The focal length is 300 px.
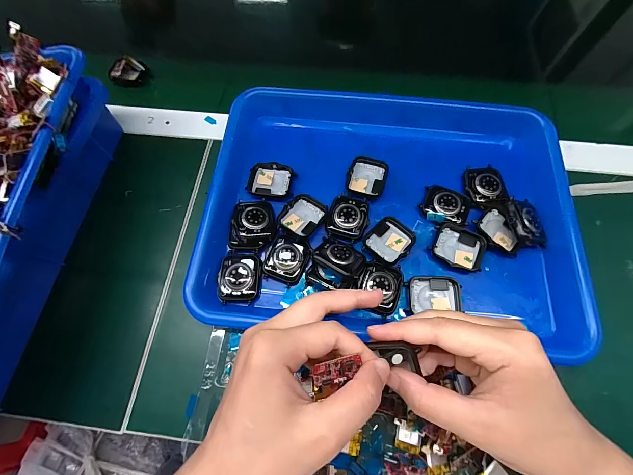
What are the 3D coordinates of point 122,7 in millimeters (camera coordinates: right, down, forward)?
(-750, -888, 1149)

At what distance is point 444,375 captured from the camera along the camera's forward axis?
0.230 metres

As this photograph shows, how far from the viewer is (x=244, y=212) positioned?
0.893 ft

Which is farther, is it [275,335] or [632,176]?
[632,176]

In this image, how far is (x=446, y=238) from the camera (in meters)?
0.276

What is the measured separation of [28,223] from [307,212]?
218mm

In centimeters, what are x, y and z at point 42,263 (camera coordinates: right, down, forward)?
(-23.8, 2.2, 25.8)

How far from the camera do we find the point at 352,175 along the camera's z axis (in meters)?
0.303

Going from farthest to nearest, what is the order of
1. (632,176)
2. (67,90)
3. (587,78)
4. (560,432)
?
(587,78) → (632,176) → (67,90) → (560,432)

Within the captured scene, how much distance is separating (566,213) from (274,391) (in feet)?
0.955

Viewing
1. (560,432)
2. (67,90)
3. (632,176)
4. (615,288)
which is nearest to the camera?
(560,432)

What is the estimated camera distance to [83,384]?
358mm

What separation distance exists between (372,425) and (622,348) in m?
0.235

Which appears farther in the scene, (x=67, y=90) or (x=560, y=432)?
(x=67, y=90)

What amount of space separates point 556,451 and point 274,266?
0.213 m

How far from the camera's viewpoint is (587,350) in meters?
0.225

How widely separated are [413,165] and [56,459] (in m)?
1.093

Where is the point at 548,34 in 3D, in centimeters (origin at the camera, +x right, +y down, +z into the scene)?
(119.8, -104.8, 153.6)

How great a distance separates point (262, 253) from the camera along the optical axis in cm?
27.3

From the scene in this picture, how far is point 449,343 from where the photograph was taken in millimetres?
169

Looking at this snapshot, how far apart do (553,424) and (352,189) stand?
22.0cm

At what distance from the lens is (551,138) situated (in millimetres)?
297

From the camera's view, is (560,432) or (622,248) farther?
(622,248)
